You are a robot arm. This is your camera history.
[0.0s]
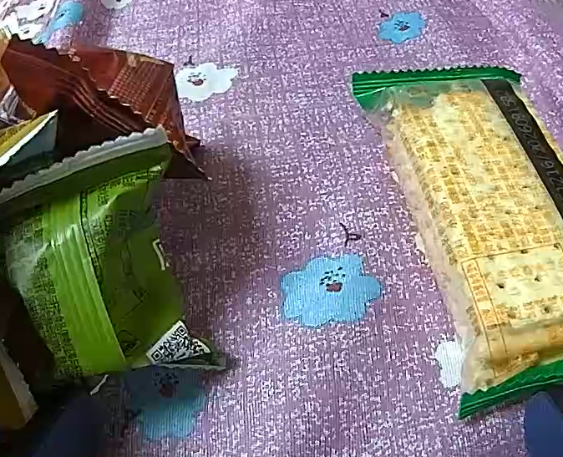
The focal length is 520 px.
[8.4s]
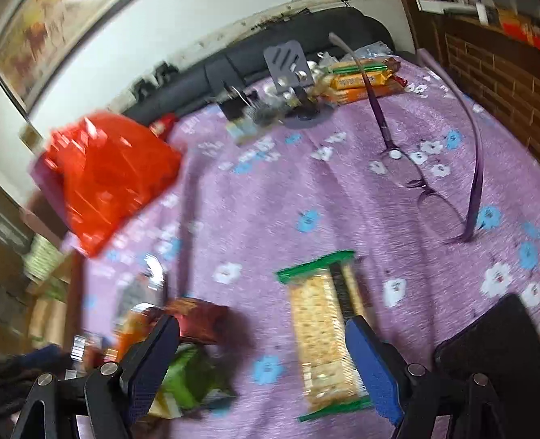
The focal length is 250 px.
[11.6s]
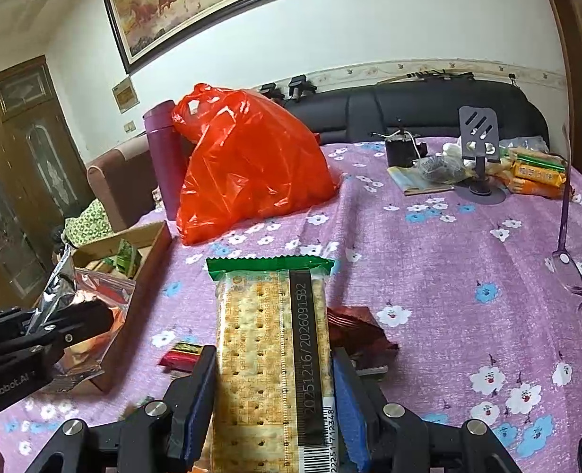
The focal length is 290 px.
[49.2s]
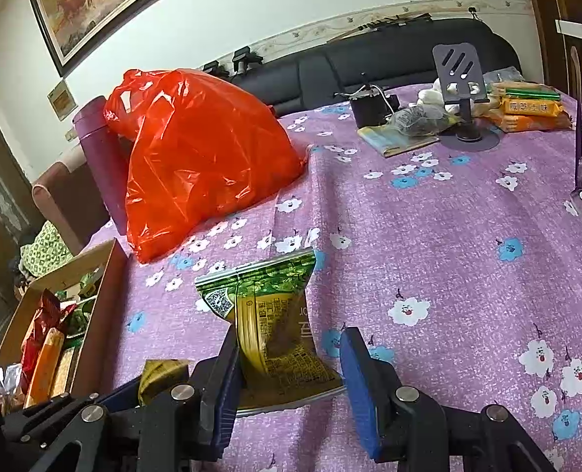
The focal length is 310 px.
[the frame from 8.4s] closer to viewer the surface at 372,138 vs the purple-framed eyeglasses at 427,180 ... purple-framed eyeglasses at 427,180
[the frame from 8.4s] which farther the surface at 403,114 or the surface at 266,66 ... surface at 266,66
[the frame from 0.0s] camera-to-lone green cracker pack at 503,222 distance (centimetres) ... 11.8
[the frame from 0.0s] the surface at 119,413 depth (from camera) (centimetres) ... 11.4
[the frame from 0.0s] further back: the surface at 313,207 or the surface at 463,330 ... surface at 313,207
